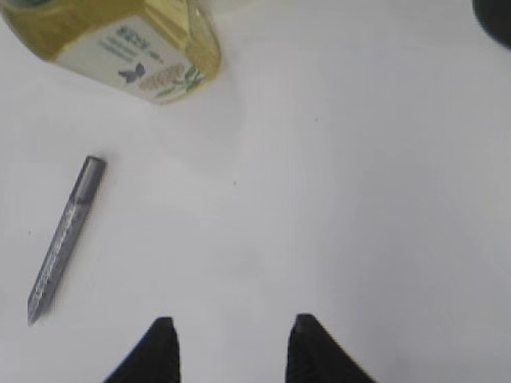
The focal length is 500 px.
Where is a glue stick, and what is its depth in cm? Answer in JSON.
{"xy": [64, 239], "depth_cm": 34.6}
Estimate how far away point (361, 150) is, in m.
0.301
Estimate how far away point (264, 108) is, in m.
0.316
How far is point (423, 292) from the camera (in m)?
0.294
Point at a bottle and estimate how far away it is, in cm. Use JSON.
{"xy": [125, 42], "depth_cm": 22.4}
